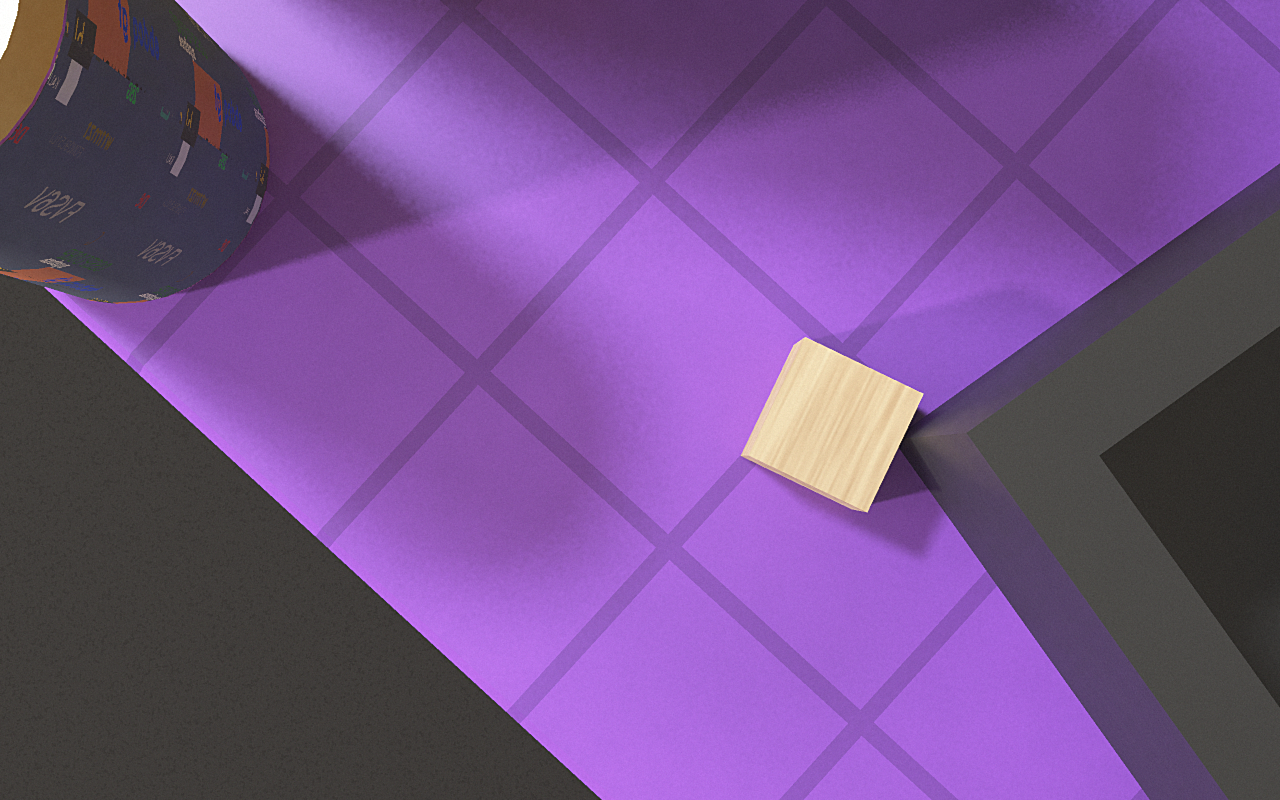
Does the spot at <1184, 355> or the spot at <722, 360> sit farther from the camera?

the spot at <722, 360>

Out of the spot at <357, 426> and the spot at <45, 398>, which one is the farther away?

the spot at <45, 398>

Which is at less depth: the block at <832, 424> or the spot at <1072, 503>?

the spot at <1072, 503>

